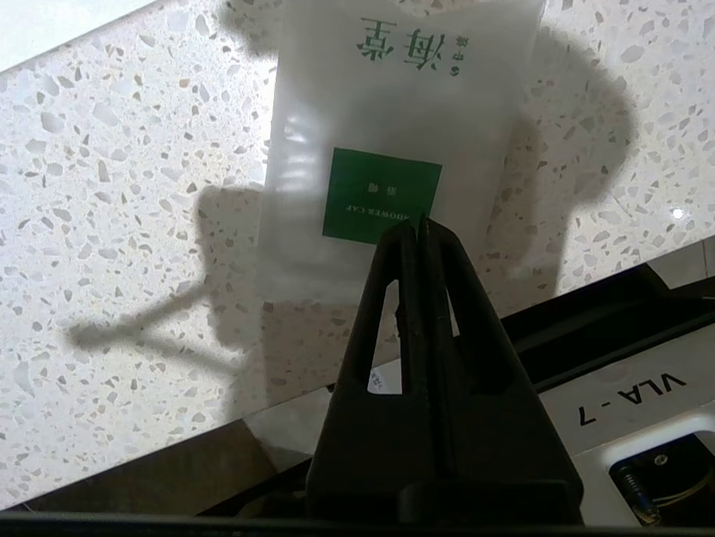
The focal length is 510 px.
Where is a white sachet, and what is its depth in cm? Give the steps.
Position in the image: (390, 124)
Edges: (271, 131), (503, 159)
Size in the image = √((503 - 271)² + (159 - 131)²) = 234 px
True size ≈ 6.4 cm
Depth = focal length · true size / size in the image = 510 · 6.4 / 234 = 13.9 cm
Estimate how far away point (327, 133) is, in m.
0.132
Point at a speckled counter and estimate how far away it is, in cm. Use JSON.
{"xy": [33, 211], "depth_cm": 14.5}
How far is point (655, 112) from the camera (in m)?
0.152
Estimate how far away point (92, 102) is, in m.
0.135
